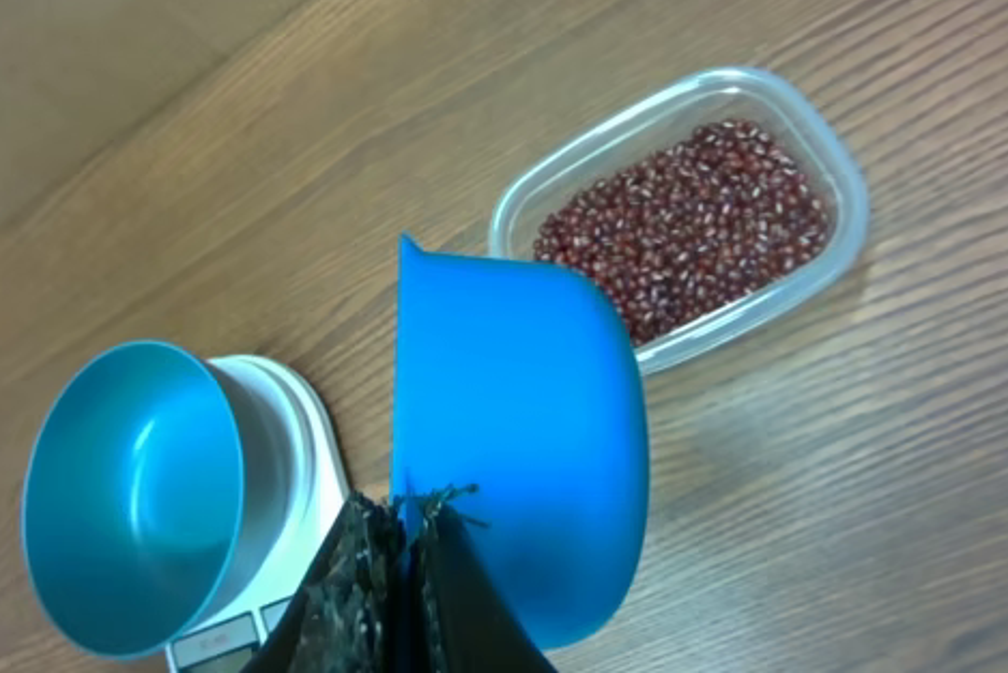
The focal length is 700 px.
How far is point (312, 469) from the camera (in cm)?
41.9
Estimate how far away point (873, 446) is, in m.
0.320
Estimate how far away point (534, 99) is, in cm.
44.4
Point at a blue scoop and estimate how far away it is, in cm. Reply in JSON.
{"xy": [521, 424], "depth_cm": 10.7}
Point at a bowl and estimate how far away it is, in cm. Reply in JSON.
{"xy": [153, 510], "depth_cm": 44.5}
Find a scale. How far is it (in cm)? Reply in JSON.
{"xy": [231, 633], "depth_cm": 42.2}
